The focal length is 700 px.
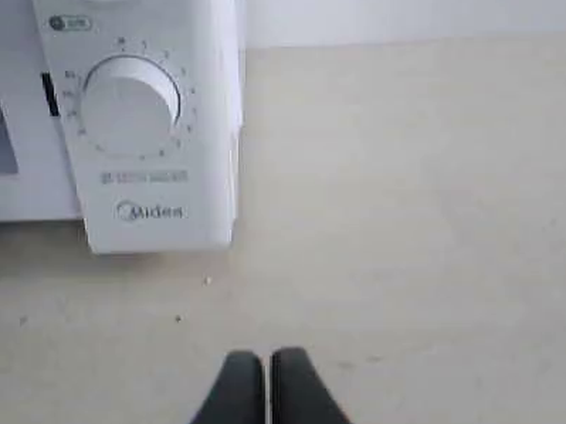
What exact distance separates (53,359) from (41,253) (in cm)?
8.9

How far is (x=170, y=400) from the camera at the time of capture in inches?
12.92

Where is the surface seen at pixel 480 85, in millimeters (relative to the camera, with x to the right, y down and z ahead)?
(163, -105, 586)

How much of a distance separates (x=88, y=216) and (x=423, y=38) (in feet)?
1.332

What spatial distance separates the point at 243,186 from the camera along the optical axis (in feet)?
1.555

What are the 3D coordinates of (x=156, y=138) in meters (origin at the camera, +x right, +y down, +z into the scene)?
(-0.060, -0.035, 0.330)

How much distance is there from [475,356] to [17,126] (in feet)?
0.875

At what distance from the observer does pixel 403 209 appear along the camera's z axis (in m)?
0.449

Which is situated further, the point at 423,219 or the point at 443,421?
the point at 423,219

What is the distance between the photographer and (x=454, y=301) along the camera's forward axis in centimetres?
37.9

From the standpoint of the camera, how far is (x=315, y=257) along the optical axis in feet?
1.351

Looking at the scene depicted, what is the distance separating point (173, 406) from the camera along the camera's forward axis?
0.325m

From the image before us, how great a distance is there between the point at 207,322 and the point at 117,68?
0.457 feet

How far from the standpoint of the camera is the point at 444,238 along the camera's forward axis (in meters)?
0.423

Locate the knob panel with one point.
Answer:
(131,107)

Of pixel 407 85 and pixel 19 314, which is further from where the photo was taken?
pixel 407 85

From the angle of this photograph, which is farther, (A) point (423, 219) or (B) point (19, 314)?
(A) point (423, 219)

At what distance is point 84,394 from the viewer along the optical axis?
331 millimetres
